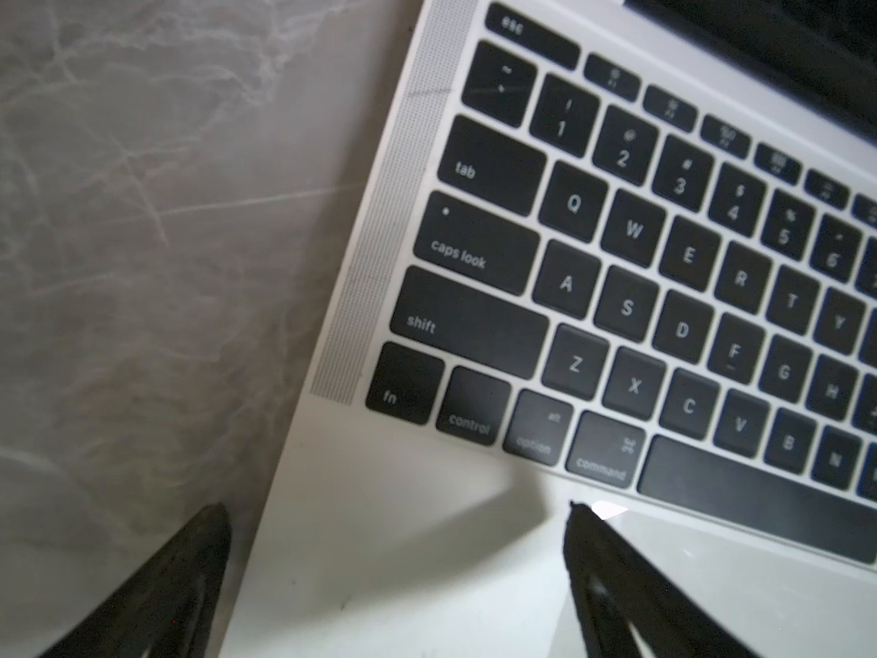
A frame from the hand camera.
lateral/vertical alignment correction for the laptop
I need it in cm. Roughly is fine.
Move 6 cm right and 4 cm up to align with the laptop.
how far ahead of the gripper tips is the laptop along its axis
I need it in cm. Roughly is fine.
3 cm forward.
